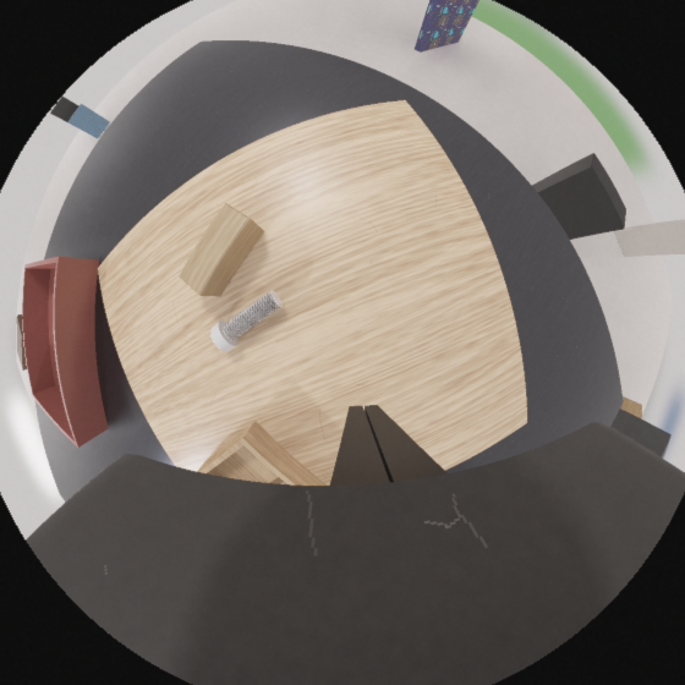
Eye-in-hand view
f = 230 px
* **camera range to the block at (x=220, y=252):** 14.3 cm
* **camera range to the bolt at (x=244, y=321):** 16.8 cm
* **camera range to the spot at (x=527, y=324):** 18.9 cm
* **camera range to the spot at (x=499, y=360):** 19.3 cm
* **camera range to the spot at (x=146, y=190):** 16.3 cm
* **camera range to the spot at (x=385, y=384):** 19.7 cm
